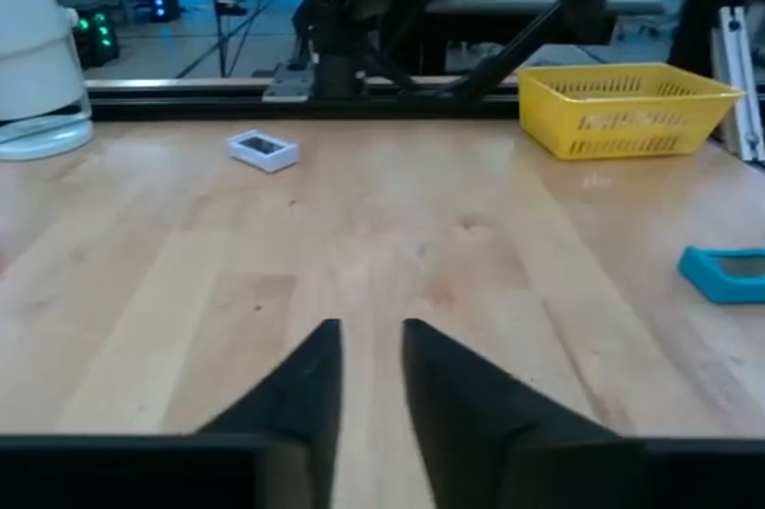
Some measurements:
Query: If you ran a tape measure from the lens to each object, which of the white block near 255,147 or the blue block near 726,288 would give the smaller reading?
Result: the blue block
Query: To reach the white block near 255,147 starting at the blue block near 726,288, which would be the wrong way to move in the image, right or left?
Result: right
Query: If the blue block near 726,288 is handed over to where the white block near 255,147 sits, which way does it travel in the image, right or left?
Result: left
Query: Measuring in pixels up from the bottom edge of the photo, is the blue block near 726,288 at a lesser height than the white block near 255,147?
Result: yes
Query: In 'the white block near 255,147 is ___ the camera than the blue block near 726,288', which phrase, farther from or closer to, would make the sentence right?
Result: farther from
